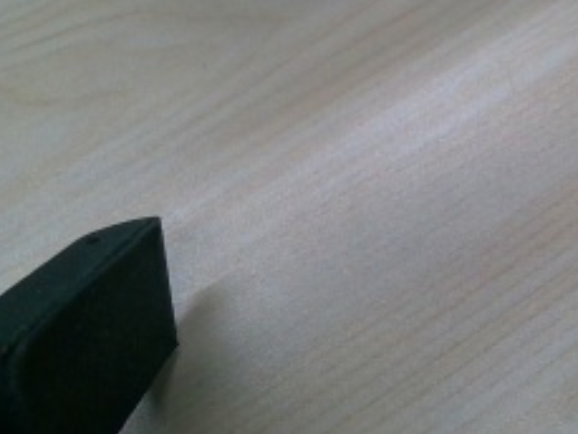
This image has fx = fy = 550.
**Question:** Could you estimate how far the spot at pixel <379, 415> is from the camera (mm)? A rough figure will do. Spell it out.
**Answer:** One hundred six millimetres.

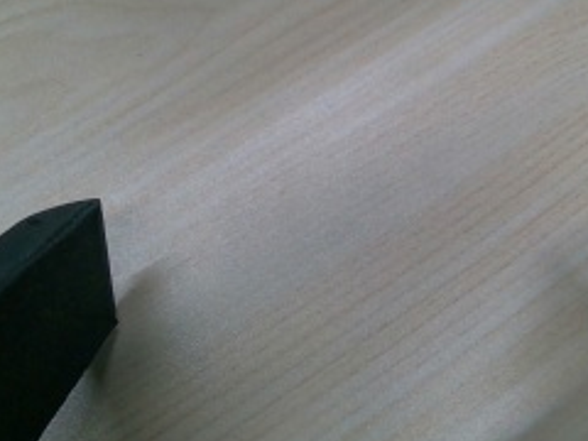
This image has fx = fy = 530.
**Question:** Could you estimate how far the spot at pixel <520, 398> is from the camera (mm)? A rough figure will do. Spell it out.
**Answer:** One hundred seven millimetres.

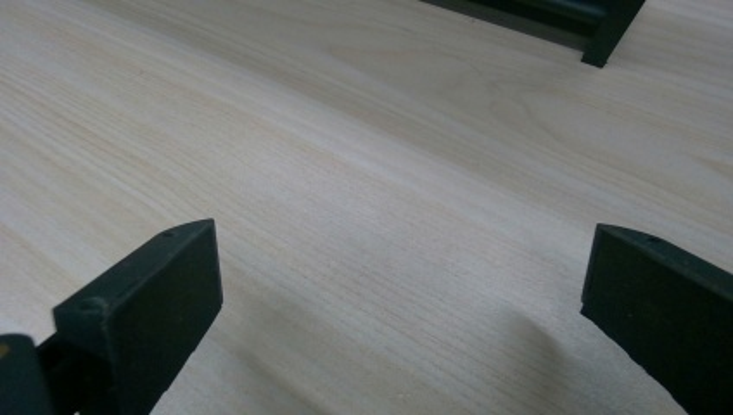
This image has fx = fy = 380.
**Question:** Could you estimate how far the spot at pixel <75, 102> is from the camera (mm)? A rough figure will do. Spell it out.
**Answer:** Two hundred ten millimetres.

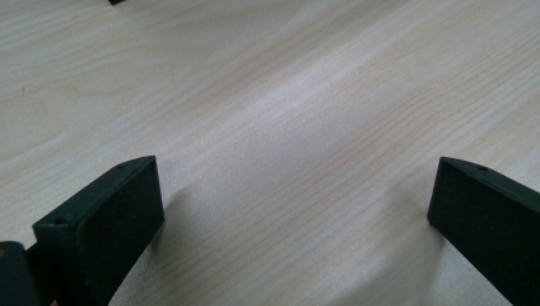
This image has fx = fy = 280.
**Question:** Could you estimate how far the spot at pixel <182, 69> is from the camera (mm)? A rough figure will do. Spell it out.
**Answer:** One hundred forty-nine millimetres.

